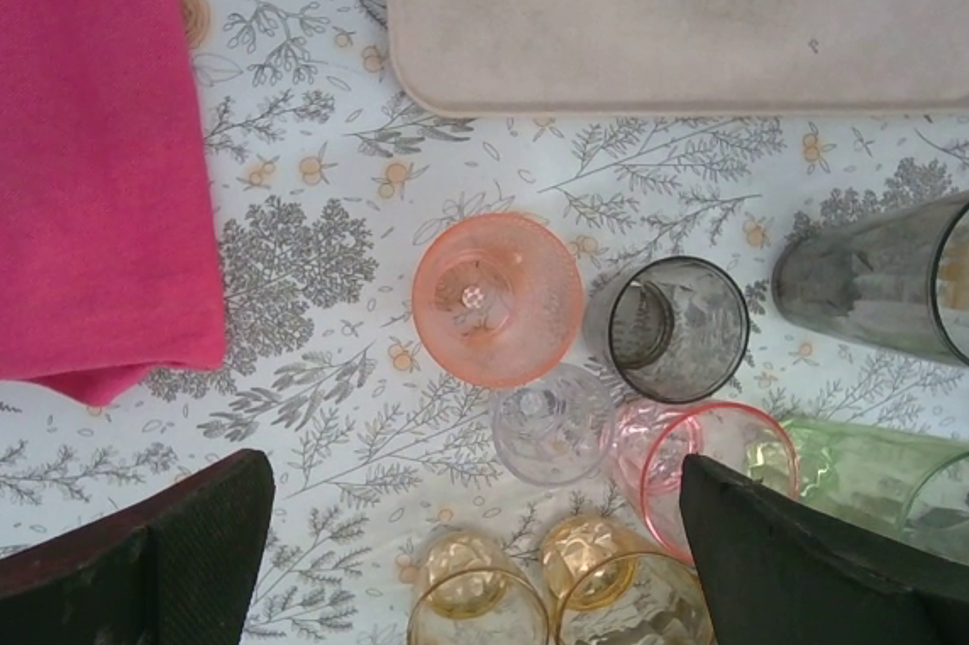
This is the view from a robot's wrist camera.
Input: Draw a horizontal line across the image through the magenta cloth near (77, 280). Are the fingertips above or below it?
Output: Below.
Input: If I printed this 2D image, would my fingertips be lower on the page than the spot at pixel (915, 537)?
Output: No.
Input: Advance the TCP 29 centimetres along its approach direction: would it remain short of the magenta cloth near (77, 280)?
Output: No.
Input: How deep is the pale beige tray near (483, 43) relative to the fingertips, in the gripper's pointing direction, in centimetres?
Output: 30
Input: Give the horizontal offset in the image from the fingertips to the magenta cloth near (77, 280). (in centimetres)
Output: 20 to the left
